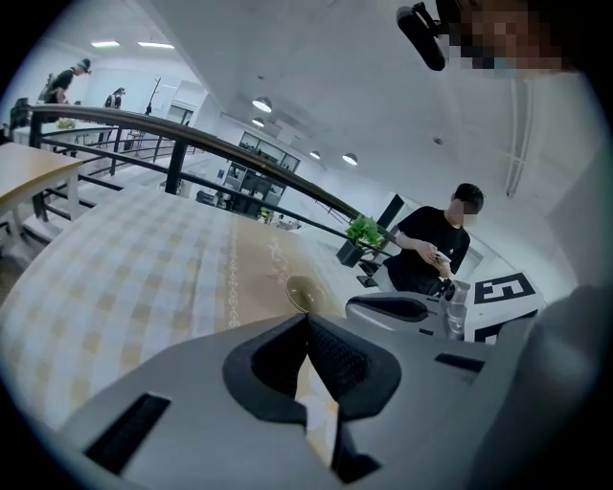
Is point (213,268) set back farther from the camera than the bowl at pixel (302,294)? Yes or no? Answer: no
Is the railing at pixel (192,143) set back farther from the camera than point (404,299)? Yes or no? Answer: yes
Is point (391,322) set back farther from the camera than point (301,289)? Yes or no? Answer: no
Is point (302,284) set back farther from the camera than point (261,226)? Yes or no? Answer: no
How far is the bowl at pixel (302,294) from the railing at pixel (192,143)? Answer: 81 centimeters
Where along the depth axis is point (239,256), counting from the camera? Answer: 39 centimeters
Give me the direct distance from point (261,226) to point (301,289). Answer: 36 centimeters
